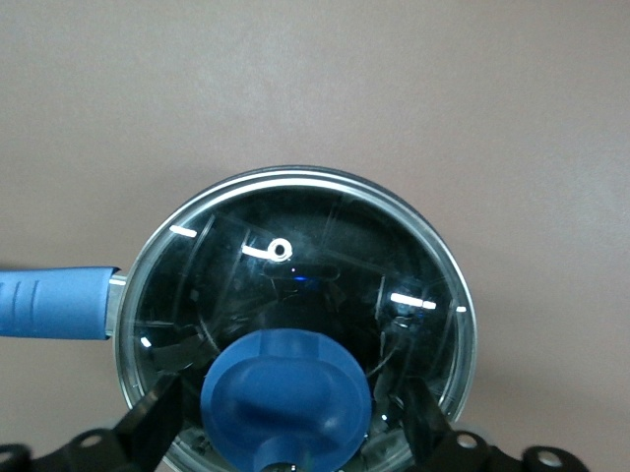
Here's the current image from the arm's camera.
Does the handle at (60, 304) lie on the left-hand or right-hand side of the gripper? Relative to the end effector, the handle at (60, 304) falls on the left.
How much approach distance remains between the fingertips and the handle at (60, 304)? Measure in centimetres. The fingertips would draw even with the handle at (60, 304) after a forward move of 2.2 cm.
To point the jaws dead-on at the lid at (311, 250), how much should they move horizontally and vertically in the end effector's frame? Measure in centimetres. To center the lid at (311, 250) on the tool axis, the gripper moves 0.7 cm right and 5.7 cm up.
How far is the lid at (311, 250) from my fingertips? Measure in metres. Distance from the claw tips to the lid at (311, 250) is estimated at 0.059 m.
